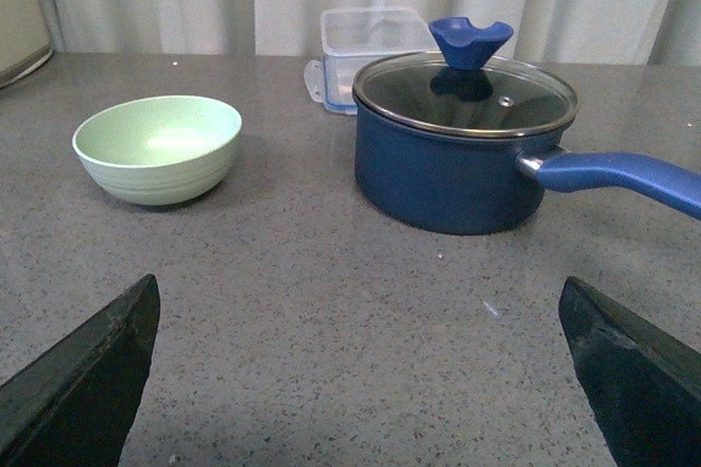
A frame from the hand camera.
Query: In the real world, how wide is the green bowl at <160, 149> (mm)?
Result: 121 mm
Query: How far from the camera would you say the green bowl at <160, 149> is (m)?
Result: 0.448 m
